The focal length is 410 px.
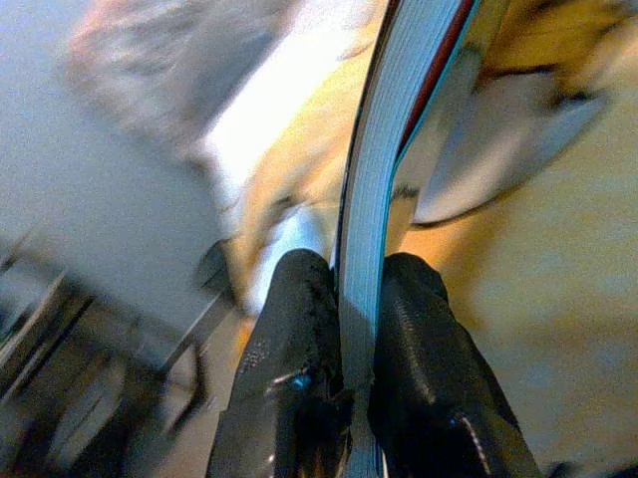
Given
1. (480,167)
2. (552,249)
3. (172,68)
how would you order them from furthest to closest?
(172,68) → (480,167) → (552,249)

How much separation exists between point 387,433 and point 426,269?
0.03 metres

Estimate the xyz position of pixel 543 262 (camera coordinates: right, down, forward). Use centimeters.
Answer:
(9.6, 1.0, 16.9)

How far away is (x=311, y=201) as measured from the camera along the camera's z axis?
288 mm

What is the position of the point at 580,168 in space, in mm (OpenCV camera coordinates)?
(118, -31, 177)

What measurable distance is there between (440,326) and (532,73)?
217 mm

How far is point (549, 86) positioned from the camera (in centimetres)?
21.1

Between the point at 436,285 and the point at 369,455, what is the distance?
33 mm

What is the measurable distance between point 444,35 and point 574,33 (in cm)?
20.3

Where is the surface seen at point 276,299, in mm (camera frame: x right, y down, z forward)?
(-7, 11, 71)

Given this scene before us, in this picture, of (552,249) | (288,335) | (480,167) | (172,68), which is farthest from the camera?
(172,68)

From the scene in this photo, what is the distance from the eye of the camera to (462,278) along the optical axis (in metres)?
0.20

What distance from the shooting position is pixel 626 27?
18.9 cm

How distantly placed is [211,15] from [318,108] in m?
0.93

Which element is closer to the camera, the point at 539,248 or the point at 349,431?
the point at 349,431

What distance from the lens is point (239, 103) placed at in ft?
2.90

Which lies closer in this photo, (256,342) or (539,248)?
(256,342)

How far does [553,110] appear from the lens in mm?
202

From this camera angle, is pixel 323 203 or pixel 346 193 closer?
pixel 346 193

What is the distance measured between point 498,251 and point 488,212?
0.084 ft

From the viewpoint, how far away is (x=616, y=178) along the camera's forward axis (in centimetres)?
16.2

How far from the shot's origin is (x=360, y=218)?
6.9cm

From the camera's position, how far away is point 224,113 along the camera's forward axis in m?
0.99
